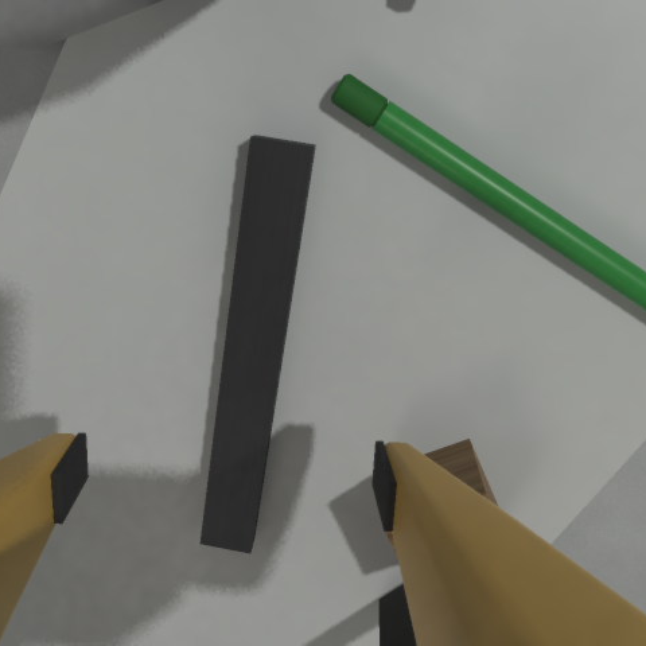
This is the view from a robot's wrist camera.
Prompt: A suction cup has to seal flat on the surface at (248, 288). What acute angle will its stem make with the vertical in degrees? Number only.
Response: 0

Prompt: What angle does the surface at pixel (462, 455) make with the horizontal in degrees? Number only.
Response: 90

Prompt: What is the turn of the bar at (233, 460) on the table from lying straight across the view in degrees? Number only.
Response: 81

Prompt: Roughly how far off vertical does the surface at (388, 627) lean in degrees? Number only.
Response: 0

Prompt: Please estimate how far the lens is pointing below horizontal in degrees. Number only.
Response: 71

